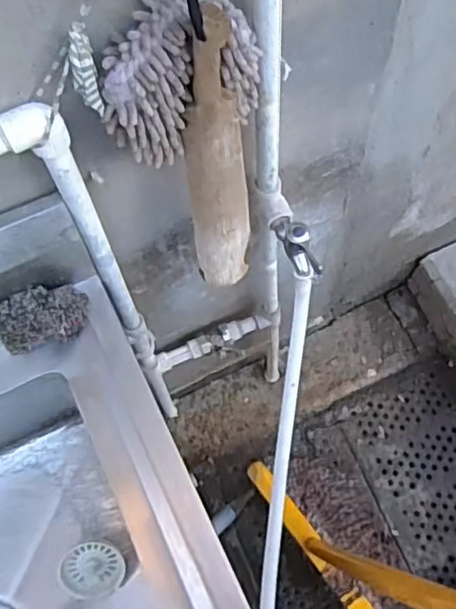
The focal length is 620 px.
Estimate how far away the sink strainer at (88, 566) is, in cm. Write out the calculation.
Opposite edges: (59, 570), (126, 570)
Real span ≈ 8.1 cm
Span in pixels = 126 − 59 = 67 px
Distance = focal length × real span ÷ span in pixels = 620 × 8.1 ÷ 67 = 75.0 cm
